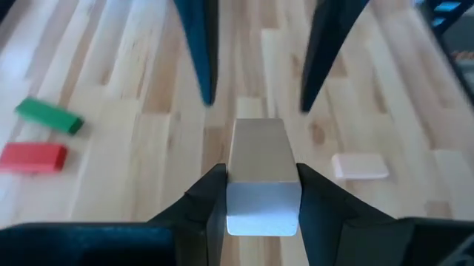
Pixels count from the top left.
The distance of the red block seen at [28, 157] from the green block seen at [37, 111] is about 6.3 cm.
Between the red block seen at [28, 157] and the natural wood block seen at [264, 188], the one that comes first in depth is the natural wood block.
End to end, the green block seen at [37, 111] spans about 8.0 cm.
The true width of the green block seen at [37, 111] is 2.6 cm.
